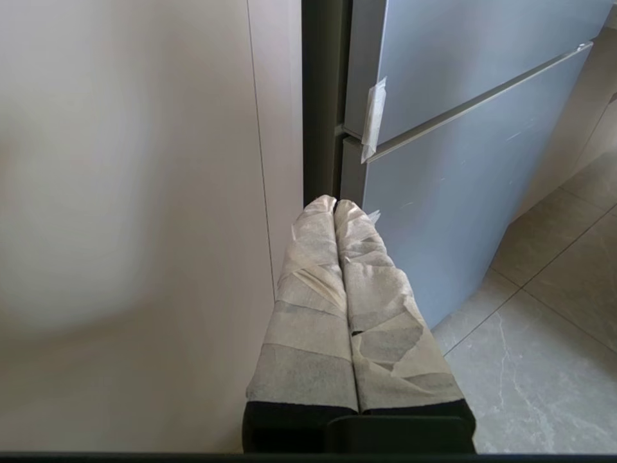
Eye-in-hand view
distant one of the spot at (126, 163), the spot at (306, 144):
the spot at (306, 144)
the spot at (95, 380) → the spot at (190, 50) length:
17.2 inches
depth at the spot at (17, 137):
13.0 inches
measured distance the spot at (126, 163) to the spot at (227, 367):
18.5 inches
relative depth the spot at (481, 389) wrt the spot at (95, 380):
23.1 inches
